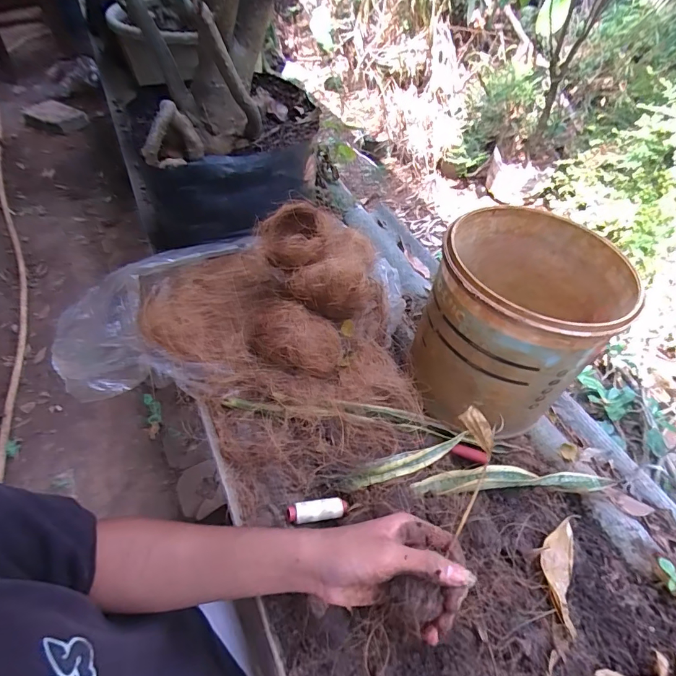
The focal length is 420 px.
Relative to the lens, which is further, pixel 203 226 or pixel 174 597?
pixel 203 226

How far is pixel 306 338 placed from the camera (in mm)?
456

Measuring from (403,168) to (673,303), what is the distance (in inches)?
60.34

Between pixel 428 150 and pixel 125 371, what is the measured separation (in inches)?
88.66

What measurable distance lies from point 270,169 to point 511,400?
1.409 ft

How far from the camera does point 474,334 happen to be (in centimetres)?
37.7

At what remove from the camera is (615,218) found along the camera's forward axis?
5.074 feet

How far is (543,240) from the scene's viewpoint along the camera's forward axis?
18.33 inches

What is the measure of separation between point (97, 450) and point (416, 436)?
1148 millimetres

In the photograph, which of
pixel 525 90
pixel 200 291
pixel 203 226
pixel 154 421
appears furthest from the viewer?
pixel 525 90

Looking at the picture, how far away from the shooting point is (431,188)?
94.32 inches

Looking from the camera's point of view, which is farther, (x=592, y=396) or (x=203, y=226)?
(x=592, y=396)

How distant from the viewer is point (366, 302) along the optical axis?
52.4 cm

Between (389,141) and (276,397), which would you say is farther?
(389,141)

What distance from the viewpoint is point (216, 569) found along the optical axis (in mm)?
338

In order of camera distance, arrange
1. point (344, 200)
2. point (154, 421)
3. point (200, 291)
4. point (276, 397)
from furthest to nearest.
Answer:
point (154, 421), point (344, 200), point (200, 291), point (276, 397)

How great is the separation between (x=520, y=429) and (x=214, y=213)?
48.9 centimetres

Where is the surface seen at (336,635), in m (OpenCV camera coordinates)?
(-0.001, 0.252, 0.351)

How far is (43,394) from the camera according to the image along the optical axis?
52.33 inches

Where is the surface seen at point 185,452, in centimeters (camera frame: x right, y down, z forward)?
(-43.6, 32.6, 118.5)

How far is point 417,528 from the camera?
0.333 metres

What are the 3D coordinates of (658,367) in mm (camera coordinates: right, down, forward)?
(1260, 115, 1629)

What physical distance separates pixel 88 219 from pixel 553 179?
2213 millimetres
